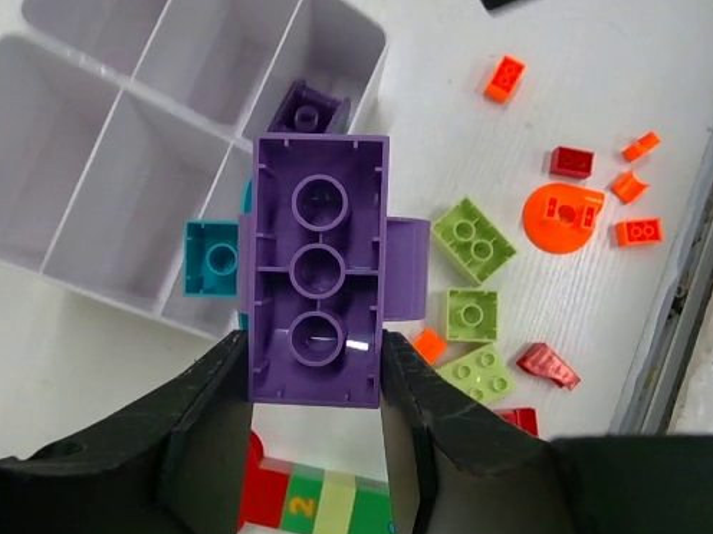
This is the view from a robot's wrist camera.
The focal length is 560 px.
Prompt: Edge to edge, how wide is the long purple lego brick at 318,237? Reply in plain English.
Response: 3.1 cm wide.

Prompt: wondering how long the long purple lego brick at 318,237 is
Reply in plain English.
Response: About 6.3 cm.

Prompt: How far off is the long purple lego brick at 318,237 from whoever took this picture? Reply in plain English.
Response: That's 13.6 cm.

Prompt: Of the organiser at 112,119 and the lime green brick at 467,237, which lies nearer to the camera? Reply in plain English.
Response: The organiser, I think.

